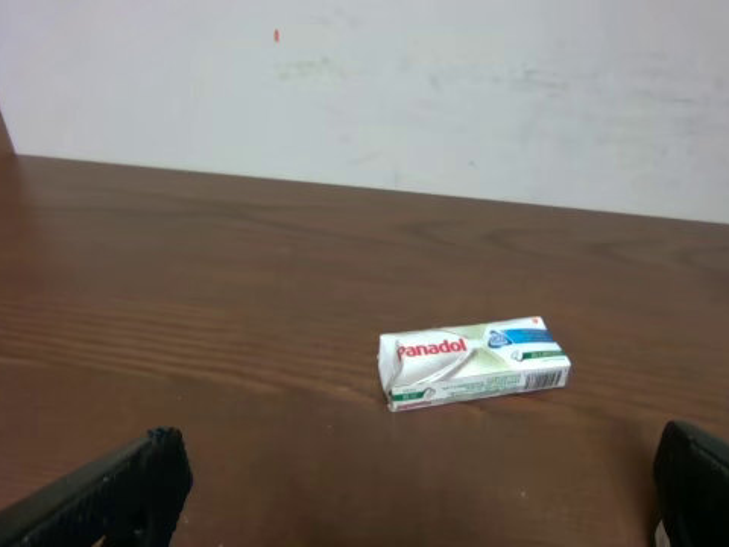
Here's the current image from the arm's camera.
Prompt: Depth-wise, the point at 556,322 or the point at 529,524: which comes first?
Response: The point at 529,524.

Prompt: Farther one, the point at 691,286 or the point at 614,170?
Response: The point at 614,170.

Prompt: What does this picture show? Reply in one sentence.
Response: A small white Panadol box with green and blue markings lies on a dark brown wooden surface, with black gripper fingers at the lower corners.

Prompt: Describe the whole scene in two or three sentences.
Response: A dark brown wood-grained surface fills most of the view, with a pale, slightly marked wall or panel behind it. A slightly dented medicine box with red lettering and a barcode rests on the surface. Two black gripper fingers reach in from the lower left and lower right corners.

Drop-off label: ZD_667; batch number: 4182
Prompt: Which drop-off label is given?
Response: ZD_667

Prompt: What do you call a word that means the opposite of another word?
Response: An antonym

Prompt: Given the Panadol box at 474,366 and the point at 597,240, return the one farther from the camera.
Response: The point at 597,240.

